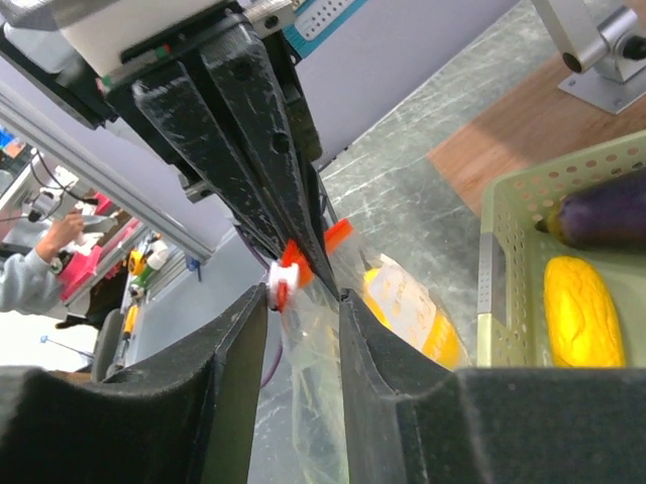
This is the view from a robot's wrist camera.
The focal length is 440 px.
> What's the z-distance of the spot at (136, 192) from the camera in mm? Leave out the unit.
824
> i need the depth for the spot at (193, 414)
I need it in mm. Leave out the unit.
64
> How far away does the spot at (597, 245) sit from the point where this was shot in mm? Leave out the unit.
364
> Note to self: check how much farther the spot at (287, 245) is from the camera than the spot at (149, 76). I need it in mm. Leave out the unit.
39
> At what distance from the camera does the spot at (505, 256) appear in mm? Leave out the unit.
386
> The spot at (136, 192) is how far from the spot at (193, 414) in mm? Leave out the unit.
839
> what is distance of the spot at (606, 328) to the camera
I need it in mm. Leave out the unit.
318
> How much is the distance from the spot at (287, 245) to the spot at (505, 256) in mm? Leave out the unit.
260
